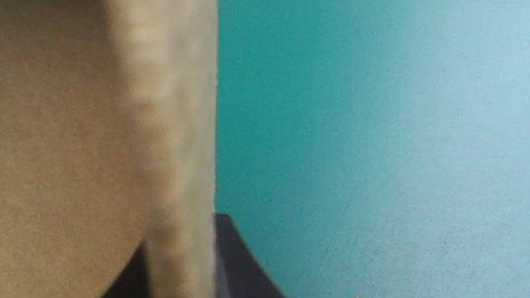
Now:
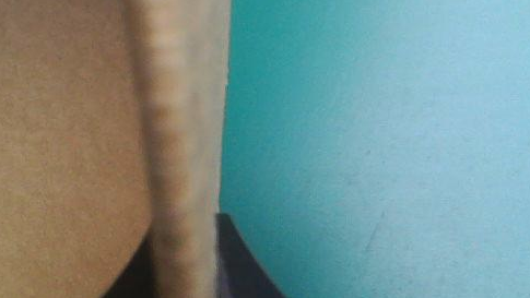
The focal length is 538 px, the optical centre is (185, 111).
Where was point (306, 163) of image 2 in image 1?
[301, 162]
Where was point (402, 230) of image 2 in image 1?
[366, 198]
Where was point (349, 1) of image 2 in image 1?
[327, 60]
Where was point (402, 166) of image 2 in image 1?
[364, 159]
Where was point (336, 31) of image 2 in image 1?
[318, 79]
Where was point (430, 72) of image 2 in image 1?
[381, 100]
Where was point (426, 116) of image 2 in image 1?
[379, 127]
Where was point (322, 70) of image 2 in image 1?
[310, 104]
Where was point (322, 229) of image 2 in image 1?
[313, 203]
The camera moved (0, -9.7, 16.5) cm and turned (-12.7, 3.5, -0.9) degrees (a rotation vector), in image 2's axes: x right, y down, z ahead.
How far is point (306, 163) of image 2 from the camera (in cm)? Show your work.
Same point in image 1: (301, 162)
Lens distortion: small
Corrected for the turn = (301, 162) rotated by (12.7, -3.5, 0.9) degrees = (267, 44)
Disparity in y = 44 - 163 = -119 px
Pixels from centre = 44 - 111 = -67 px
Depth = (focal length · move down - pixels from centre · move ahead) / disparity = (538 · (-9.7) - (-67) · 16.5) / (-119) = (-5218.6 - (-1105.5)) / (-119) = -4113.1 / (-119) = 34.6 cm
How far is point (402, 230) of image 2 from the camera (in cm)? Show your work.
Same point in image 1: (366, 198)
Lens distortion: small
Corrected for the turn = (366, 198) rotated by (12.7, -3.5, 0.9) degrees = (328, 80)
Disparity in y = 80 - 230 = -150 px
Pixels from centre = 80 - 111 = -31 px
Depth = (focal length · move down - pixels from centre · move ahead) / disparity = (538 · (-9.7) - (-31) · 16.5) / (-150) = (-5218.6 - (-511.5)) / (-150) = -4707.1 / (-150) = 31.4 cm
